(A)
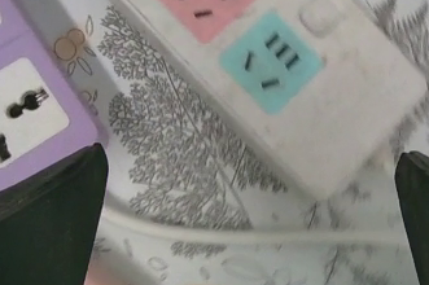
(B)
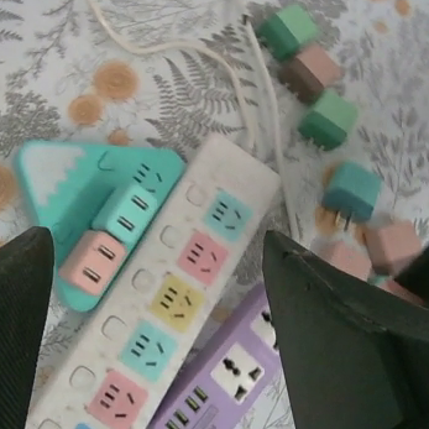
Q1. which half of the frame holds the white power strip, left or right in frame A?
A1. right

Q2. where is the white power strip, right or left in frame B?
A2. left

